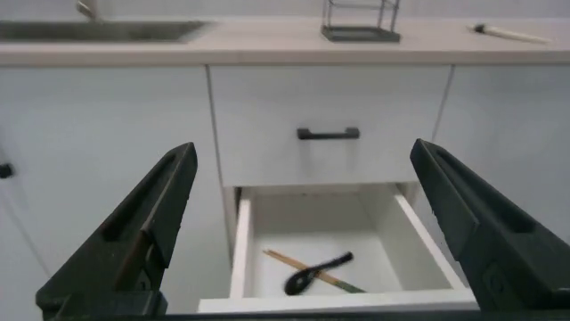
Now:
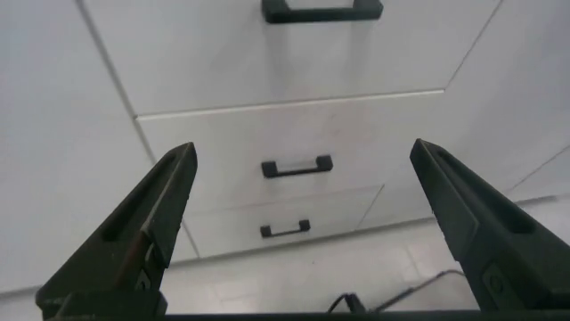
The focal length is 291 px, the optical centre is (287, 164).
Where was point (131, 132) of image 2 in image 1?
[217, 195]
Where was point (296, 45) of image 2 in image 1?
[316, 147]
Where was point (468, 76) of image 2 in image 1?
hidden
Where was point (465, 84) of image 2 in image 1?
hidden
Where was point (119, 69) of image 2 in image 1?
[221, 157]
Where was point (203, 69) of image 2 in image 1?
[264, 159]
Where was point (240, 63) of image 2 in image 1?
[284, 156]
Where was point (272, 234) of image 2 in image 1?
hidden
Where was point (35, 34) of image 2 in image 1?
[189, 139]
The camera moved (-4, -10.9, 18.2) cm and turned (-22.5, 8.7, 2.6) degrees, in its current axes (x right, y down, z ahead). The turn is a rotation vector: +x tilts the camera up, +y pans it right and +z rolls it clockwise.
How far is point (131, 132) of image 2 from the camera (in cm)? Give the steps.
Same point in image 1: (217, 195)
Lens distortion: small
With the camera's turn undone = (217, 195) rotated by (22.5, -8.7, -2.6) degrees = (163, 81)
Parallax in y = 81 - 132 = -51 px
Pixels from centre = 81 - 164 = -83 px
Depth = (focal length · move down - pixels from centre · move ahead) / parallax = (291 · (-10.9) - (-83) · 18.2) / (-51) = (-3171.9 - (-1510.6)) / (-51) = -1661.3 / (-51) = 32.6 cm
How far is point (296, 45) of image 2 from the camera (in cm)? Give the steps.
Same point in image 1: (316, 147)
Lens distortion: small
With the camera's turn undone = (316, 147) rotated by (22.5, -8.7, -2.6) degrees = (268, 23)
Parallax in x = 268 - 296 = -28 px
Pixels from centre = 268 - 287 = -19 px
Depth = (focal length · move right - pixels from centre · move ahead) / parallax = (291 · (-4) - (-19) · 18.2) / (-28) = (-1164 - (-345.8)) / (-28) = -818.2 / (-28) = 29.2 cm
